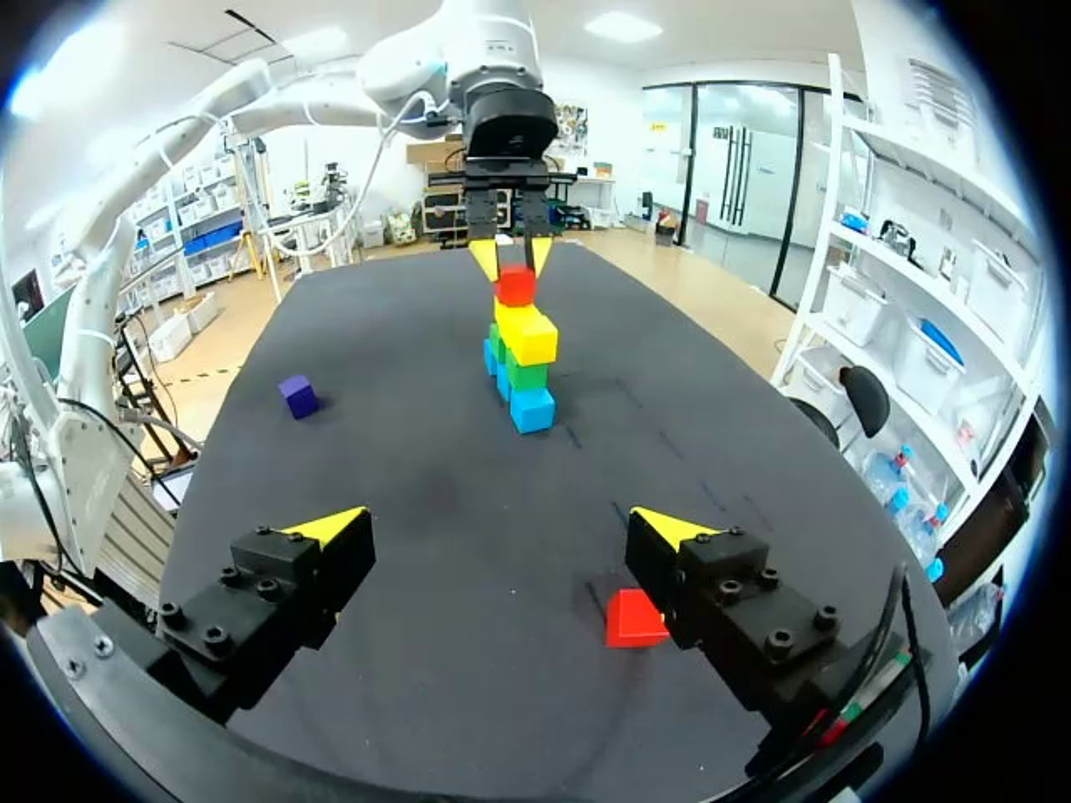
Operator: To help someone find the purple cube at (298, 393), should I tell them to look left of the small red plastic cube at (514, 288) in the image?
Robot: yes
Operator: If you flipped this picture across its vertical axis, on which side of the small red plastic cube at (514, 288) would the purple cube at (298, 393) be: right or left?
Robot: right
